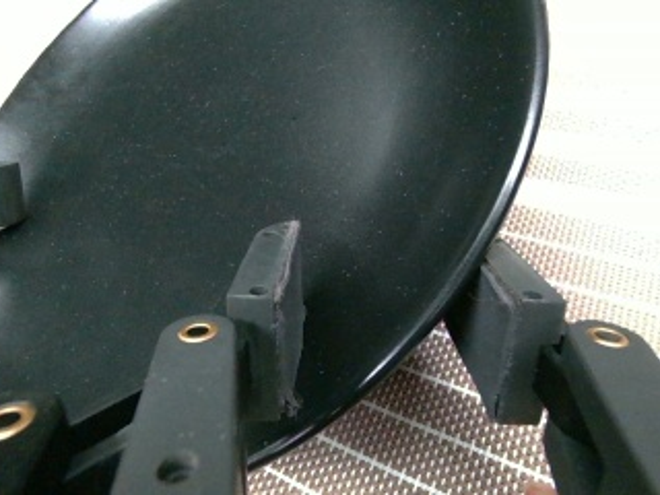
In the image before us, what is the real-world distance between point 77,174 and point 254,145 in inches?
3.01

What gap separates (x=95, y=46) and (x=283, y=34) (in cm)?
8.9

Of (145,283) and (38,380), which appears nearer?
(38,380)

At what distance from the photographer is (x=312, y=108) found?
0.154 metres

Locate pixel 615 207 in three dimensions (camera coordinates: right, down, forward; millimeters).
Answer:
(86, -12, 133)

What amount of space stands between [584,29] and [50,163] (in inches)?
8.78

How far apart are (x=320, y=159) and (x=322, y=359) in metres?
0.071

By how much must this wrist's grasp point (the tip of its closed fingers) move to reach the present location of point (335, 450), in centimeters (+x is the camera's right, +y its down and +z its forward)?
(-1.0, 4.6, 0.3)

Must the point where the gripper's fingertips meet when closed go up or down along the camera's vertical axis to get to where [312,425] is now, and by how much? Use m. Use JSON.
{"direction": "down", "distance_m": 0.025}

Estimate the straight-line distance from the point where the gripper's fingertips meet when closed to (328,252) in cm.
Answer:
1.4

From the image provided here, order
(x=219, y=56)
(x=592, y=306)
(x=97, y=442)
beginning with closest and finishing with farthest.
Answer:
(x=97, y=442) → (x=592, y=306) → (x=219, y=56)

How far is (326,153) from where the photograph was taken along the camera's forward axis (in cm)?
14.2

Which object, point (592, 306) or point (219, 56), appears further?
point (219, 56)

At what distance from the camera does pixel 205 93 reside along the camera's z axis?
0.178 metres

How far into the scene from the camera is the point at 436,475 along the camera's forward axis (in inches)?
4.20

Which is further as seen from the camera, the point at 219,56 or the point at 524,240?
the point at 219,56

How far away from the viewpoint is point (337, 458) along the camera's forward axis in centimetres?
11.4

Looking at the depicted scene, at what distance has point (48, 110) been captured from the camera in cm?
19.2

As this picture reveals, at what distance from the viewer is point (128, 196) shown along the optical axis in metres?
0.171

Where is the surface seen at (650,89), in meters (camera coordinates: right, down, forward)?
(0.112, -0.055, 0.153)

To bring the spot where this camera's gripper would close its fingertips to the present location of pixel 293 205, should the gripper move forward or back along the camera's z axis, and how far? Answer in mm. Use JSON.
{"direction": "forward", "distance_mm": 27}

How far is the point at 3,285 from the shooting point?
6.16 inches

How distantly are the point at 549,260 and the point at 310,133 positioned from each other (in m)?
0.085

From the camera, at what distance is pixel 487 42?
0.099 m

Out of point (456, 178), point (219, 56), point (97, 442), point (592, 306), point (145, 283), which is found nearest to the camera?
point (97, 442)

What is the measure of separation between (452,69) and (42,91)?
0.577 feet

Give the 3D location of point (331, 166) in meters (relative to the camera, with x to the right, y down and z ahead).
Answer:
(0.000, -0.025, 0.138)
